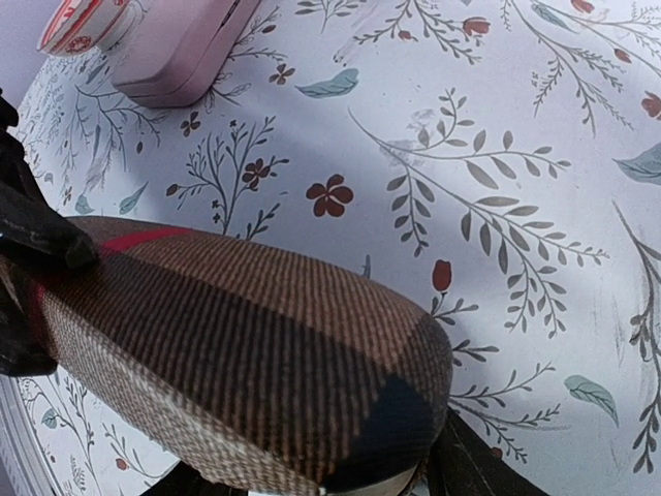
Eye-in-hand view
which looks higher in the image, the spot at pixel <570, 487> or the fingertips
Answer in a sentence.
The fingertips are higher in the image.

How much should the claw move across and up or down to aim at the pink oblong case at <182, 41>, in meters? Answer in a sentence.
Correction is 0.073 m left and 0.116 m up.

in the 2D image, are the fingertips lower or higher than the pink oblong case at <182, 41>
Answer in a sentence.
In the 2D image, the fingertips appear lower than the pink oblong case at <182, 41>.

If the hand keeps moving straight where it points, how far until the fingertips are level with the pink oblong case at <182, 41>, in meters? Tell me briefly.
0.105 m.

